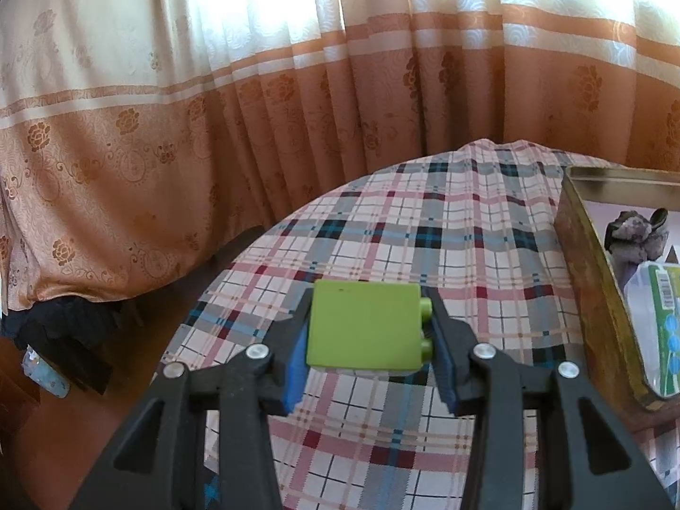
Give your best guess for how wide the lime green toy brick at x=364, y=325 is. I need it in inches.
About 1.5 in.
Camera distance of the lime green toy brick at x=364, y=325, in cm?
About 9.3 cm.
